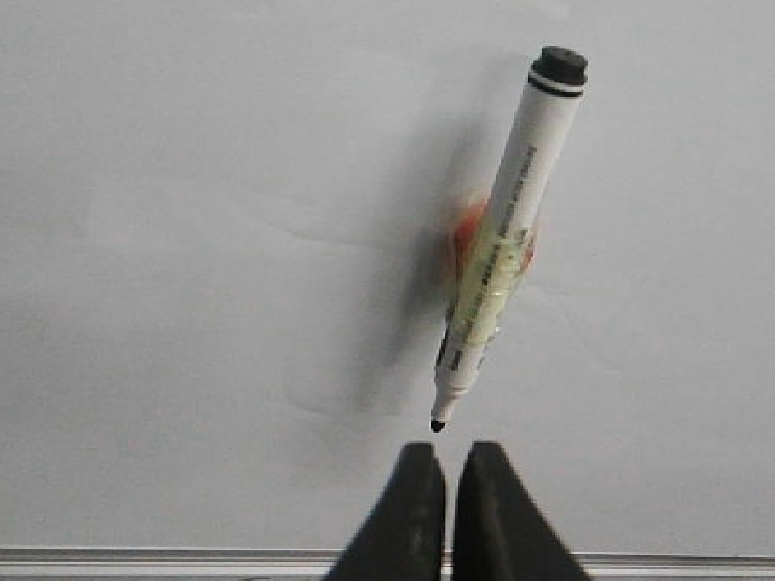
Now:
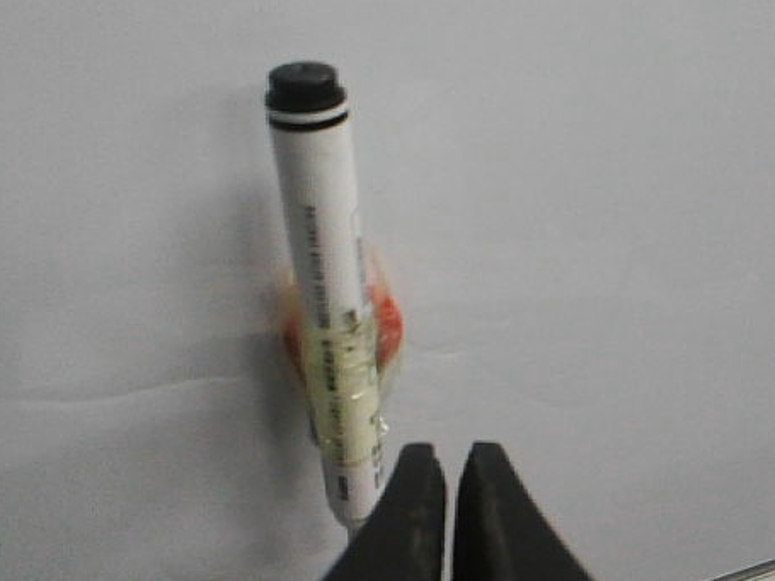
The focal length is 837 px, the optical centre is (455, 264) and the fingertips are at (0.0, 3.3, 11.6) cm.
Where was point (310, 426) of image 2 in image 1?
[448, 308]
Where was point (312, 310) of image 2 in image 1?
[498, 221]
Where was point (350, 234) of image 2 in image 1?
[546, 176]
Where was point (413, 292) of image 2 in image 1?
[545, 239]
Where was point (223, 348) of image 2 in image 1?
[406, 233]
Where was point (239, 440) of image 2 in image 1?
[384, 304]
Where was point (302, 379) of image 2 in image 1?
[458, 271]
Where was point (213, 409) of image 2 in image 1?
[379, 274]
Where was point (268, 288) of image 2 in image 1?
[451, 199]
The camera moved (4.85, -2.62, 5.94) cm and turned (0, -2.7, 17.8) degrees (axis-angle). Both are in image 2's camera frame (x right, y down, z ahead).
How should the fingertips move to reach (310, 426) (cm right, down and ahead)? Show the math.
Same point in image 1: (448, 308)
Lens distortion: small
With the camera's turn undone = (448, 308) rotated by (0, 2.7, -17.8) degrees = (501, 302)
Disparity in x = 501 − 310 = 191 px
Pixels from centre = 501 − 455 = 46 px
Depth = (focal length × move right − pixels from centre × move ahead) ÷ disparity = (837 × 4.85 − 46 × 5.94) ÷ 191 = (4059.45 − 273.24) ÷ 191 = 3786.21 ÷ 191 = 19.8 cm
Right of the camera = (x − centre x) × depth ÷ focal length = (310 − 455) × 19.8 ÷ 837 = -3.4 cm
Down from the camera = (y − centre y) × depth ÷ focal length = (426 − 264) × 19.8 ÷ 837 = 3.8 cm
From the fingertips = (right, down, depth) − fingertips = (-3.4, 3.8, 19.8) − (0.0, 3.3, 11.6) = (-3.4, 0.5, 8.2) cm
Between the fingers? no
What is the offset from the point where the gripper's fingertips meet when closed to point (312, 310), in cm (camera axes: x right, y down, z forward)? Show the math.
Same point in image 1: (498, 221)
Lens distortion: small
With the camera's turn undone = (498, 221) rotated by (0, 2.7, -17.8) degrees = (522, 204)
Disparity in x = 522 − 312 = 210 px
Pixels from centre = 522 − 455 = 67 px
Depth = (focal length × move right − pixels from centre × move ahead) ÷ disparity = (837 × 4.85 − 67 × 5.94) ÷ 210 = (4059.45 − 397.98) ÷ 210 = 3661.47 ÷ 210 = 17.4 cm
Right of the camera = (x − centre x) × depth ÷ focal length = (312 − 455) × 17.4 ÷ 837 = -3.0 cm
Down from the camera = (y − centre y) × depth ÷ focal length = (310 − 264) × 17.4 ÷ 837 = 1.0 cm
From the fingertips = (right, down, depth) − fingertips = (-3.0, 1.0, 17.4) − (0.0, 3.3, 11.6) = (-3.0, -2.3, 5.8) cm
Between the fingers? no
